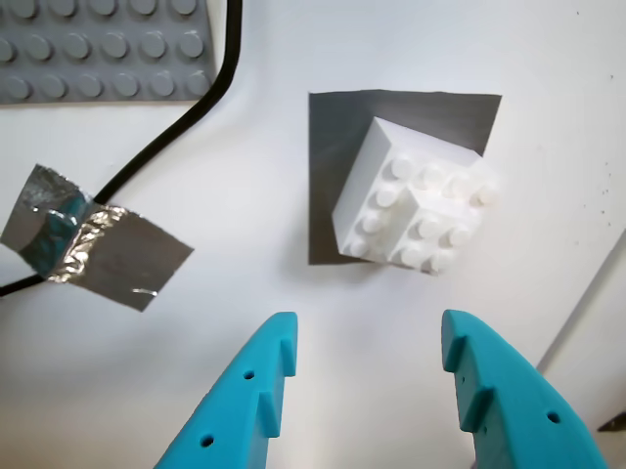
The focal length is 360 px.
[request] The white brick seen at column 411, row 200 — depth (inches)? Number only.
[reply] 3.0
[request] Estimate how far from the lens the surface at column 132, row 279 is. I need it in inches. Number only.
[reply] 4.5
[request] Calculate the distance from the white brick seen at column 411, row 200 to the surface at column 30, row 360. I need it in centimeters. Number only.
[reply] 14.3
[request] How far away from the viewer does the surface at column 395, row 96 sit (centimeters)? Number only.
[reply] 8.7
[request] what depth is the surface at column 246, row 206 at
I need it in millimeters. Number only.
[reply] 102
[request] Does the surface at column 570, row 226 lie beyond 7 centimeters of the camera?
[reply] Yes
